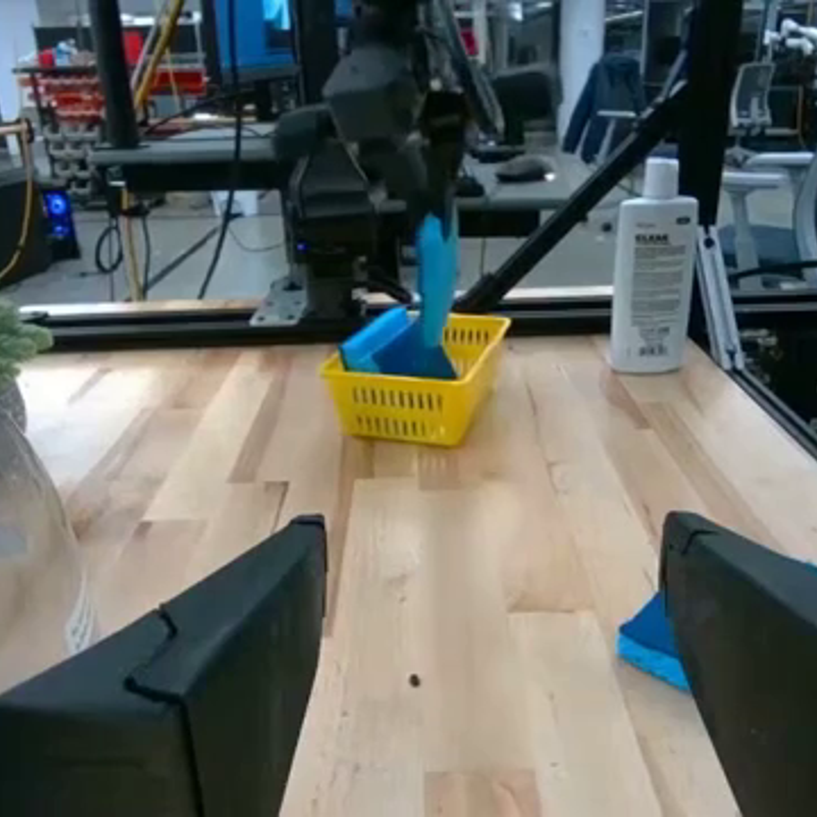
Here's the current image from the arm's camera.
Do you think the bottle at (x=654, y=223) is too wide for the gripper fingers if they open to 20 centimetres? No
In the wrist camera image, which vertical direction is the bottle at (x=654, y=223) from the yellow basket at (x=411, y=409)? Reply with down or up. Up
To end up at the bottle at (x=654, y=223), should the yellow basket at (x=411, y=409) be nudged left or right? Right
